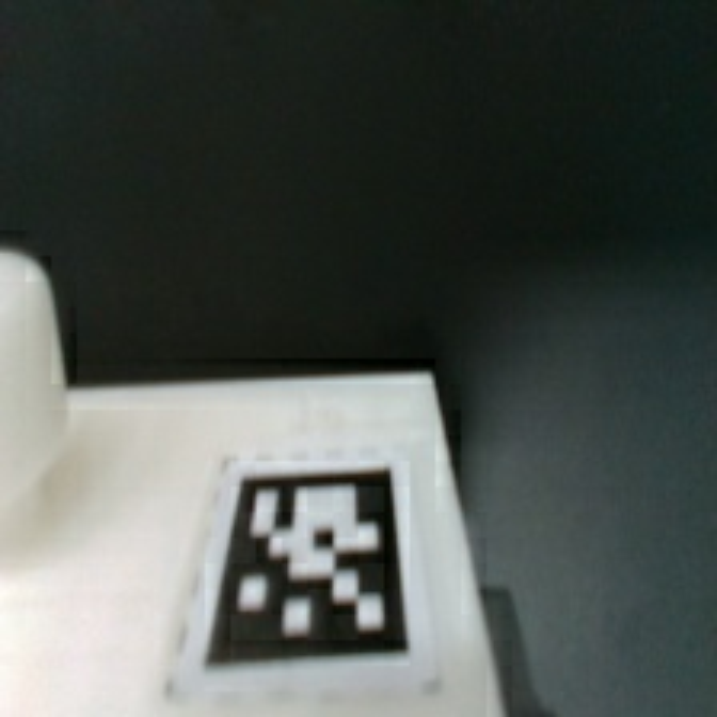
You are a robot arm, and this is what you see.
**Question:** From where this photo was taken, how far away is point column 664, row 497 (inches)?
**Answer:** 3.8 in

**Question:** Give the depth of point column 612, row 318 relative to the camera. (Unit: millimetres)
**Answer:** 89 mm

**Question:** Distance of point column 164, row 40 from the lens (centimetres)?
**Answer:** 7.9 cm

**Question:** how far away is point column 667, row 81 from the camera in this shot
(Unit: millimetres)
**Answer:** 82 mm

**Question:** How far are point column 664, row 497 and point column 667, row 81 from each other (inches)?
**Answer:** 1.7 in

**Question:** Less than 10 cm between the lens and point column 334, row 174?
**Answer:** Yes

